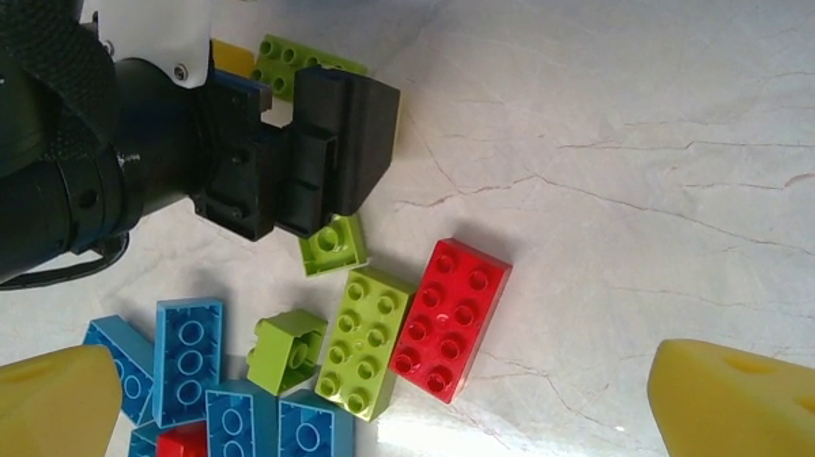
Is 3 inches of forward travel too little to carry the fingertips to the point where they line up with the red oblong brick located at (452,320)?
(A) Yes (B) No
(A) Yes
Given a maximum fingertip travel of 11 inches, is the lime oblong brick located at (366,342) within reach of the gripper?
(A) Yes (B) No
(A) Yes
As pictured, are the gripper fingers to the left or the right of the red oblong brick located at (452,320)?
(A) right (B) left
(B) left
